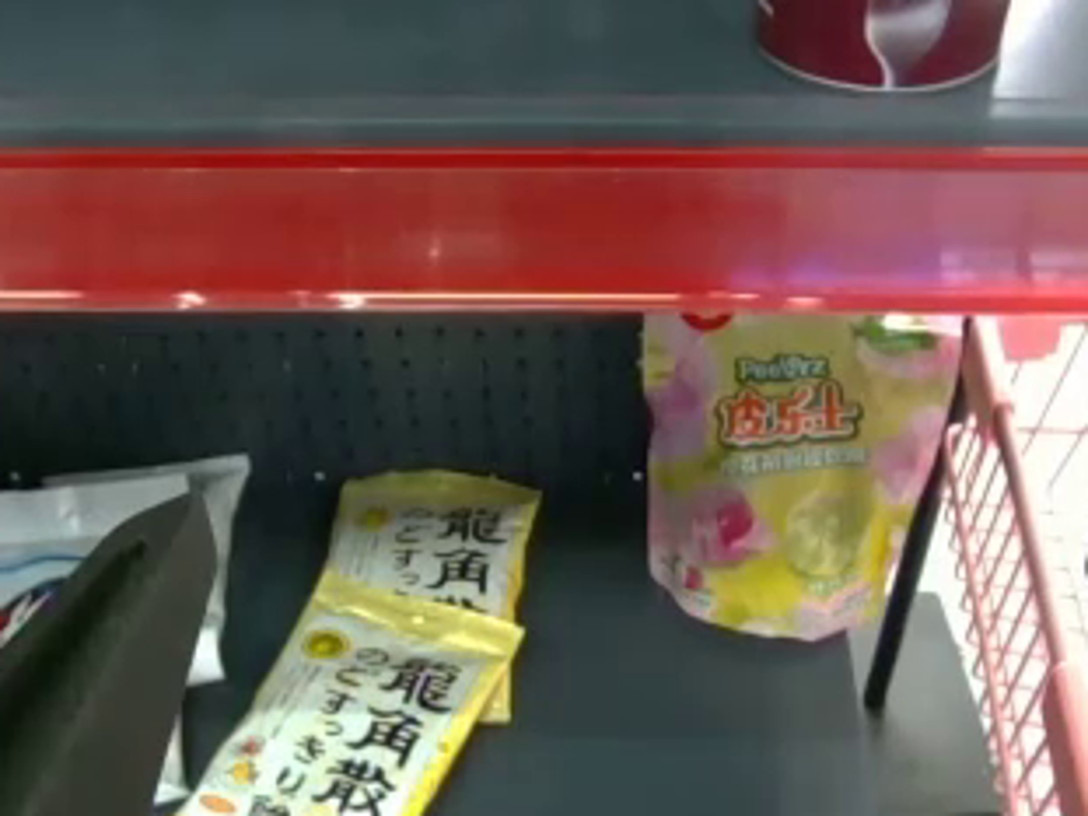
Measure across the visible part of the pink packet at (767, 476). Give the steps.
True size ~ 15.8 cm
Edge pixels: (648, 476), (928, 476)
Apparent size = 928 - 648 = 280 px
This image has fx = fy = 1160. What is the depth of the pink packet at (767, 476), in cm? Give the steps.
Depth = focal length * true size / apparent size = 1160 * 15.8 / 280 = 65.5 cm
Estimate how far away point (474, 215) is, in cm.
28.8
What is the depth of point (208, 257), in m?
0.30
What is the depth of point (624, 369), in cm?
71.2
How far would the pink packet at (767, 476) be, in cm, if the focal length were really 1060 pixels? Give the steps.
Depth = focal length * true size / apparent size = 1060 * 15.8 / 280 = 59.8 cm
